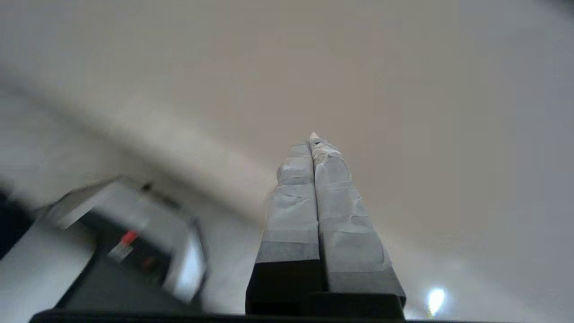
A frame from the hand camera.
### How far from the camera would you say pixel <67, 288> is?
21.1 cm

